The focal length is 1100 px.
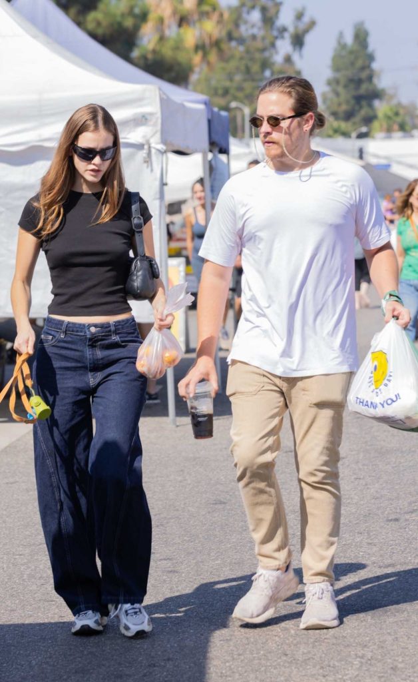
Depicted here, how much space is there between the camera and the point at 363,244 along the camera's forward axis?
4195 millimetres

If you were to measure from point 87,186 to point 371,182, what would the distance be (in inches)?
41.6

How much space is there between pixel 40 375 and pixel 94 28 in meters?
32.5

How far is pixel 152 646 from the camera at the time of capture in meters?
3.93

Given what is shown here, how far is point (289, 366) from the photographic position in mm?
3975

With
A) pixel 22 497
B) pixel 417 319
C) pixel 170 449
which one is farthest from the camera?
pixel 417 319

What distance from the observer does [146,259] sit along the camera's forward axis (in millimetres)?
4094

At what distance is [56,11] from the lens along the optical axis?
439 inches

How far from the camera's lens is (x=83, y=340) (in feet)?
13.0

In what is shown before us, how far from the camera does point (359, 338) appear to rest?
14.0 m

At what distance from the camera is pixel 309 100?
159 inches

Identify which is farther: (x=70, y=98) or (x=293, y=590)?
(x=70, y=98)

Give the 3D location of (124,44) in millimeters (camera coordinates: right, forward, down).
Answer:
(-2781, 36000, -9717)

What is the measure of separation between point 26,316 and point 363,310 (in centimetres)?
1463

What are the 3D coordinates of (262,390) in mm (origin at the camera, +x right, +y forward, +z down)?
(197, 4031, 182)

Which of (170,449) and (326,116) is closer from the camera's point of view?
(326,116)

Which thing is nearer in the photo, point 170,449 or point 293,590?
point 293,590

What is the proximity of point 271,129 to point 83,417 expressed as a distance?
1.25 metres

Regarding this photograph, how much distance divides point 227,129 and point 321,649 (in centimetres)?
855

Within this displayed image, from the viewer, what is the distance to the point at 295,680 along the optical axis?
358cm

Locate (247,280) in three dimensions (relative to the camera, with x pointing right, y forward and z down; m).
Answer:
(0.14, 4.06, -0.23)

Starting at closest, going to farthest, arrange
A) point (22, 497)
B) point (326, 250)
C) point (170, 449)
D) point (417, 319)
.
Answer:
point (326, 250), point (22, 497), point (170, 449), point (417, 319)

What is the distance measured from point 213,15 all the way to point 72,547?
2023 inches
